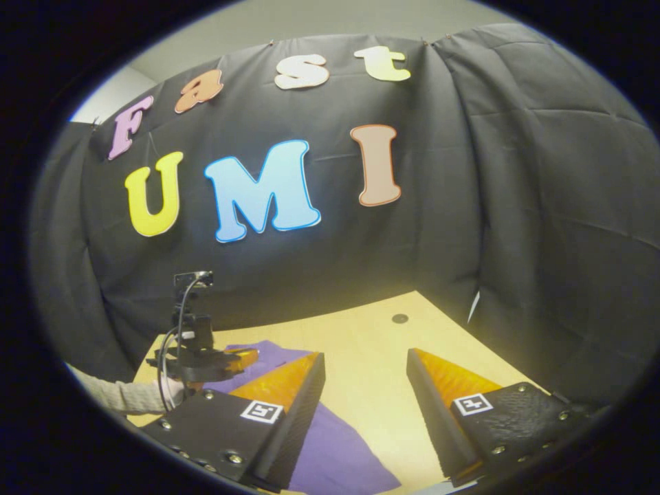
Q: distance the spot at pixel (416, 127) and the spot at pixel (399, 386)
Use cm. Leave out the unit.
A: 99.2
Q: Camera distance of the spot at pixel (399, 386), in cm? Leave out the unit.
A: 40.6
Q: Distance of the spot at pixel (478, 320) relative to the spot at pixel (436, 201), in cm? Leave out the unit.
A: 62.1
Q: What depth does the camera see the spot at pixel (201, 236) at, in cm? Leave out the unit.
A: 68.6
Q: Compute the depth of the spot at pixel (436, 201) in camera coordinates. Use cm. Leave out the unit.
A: 76.5
